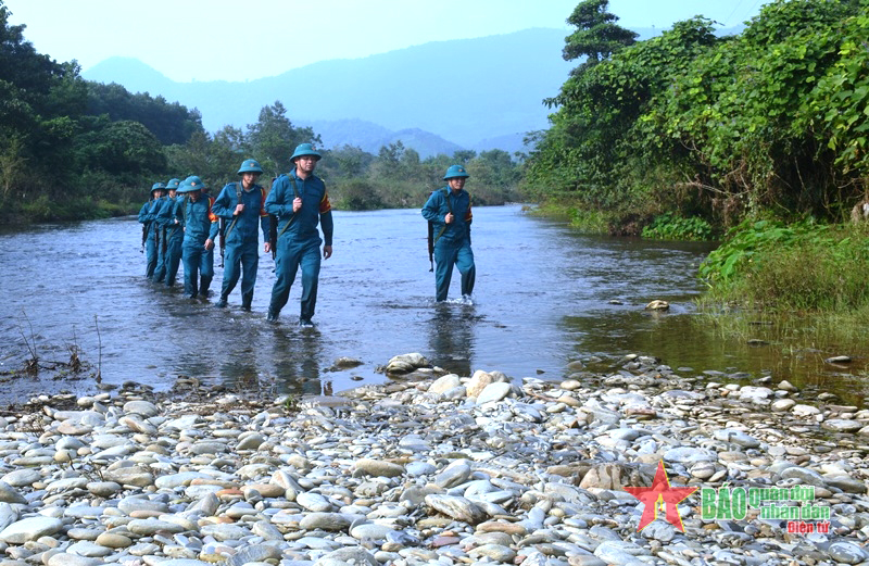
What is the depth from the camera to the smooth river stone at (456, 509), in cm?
423.8
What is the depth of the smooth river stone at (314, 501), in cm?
440.6
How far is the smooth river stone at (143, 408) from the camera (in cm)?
648.4
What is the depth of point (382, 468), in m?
4.883
